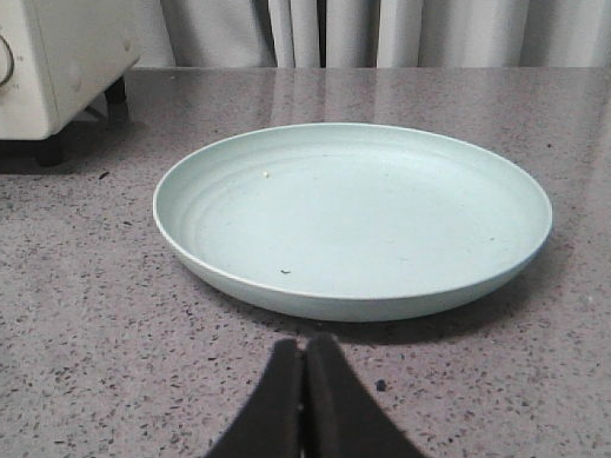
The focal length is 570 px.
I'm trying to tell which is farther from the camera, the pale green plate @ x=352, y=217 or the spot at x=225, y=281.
The pale green plate @ x=352, y=217 is further.
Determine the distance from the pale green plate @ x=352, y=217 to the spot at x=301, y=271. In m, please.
About 0.060 m, straight-line.
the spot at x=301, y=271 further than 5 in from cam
Yes.
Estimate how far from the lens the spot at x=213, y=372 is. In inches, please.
Looks like 8.7 in.
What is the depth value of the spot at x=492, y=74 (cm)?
I'd say 60.7 cm.
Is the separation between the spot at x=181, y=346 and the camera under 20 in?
Yes.
